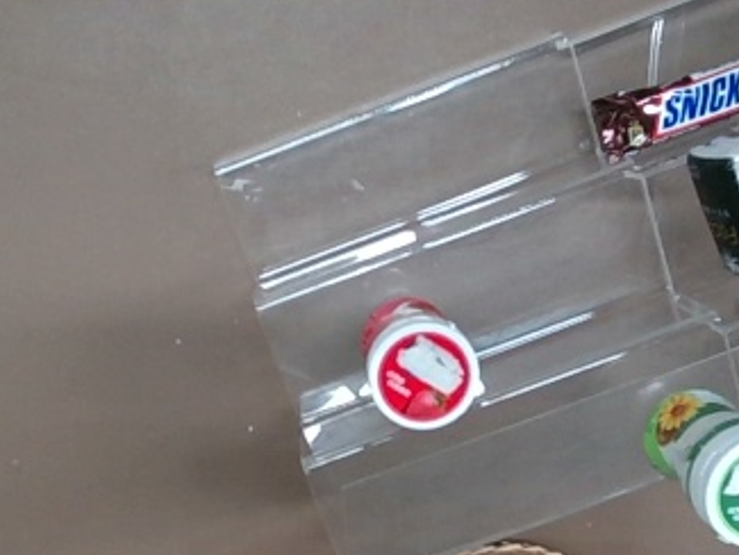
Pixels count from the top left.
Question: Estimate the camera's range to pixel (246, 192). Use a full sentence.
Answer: Measured from the camera, pixel (246, 192) is 22.4 inches away.

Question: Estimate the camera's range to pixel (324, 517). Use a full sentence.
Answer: The scene depth at pixel (324, 517) is 23.0 inches.

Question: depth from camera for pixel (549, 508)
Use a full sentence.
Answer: The distance between the lens and pixel (549, 508) is 19.7 inches.

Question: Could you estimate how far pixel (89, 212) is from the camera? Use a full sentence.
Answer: The range from the camera to pixel (89, 212) is 22.4 inches.

